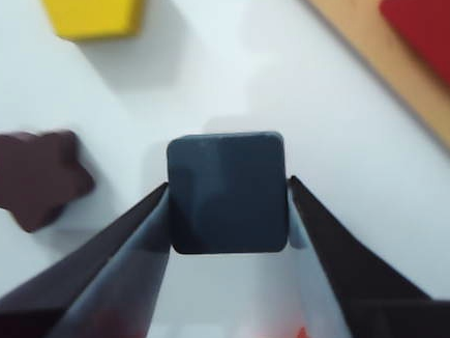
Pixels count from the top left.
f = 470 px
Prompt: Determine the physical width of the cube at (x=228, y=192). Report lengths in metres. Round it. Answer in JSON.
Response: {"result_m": 0.03}

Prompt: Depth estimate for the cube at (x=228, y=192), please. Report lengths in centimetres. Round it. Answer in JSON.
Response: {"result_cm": 12}

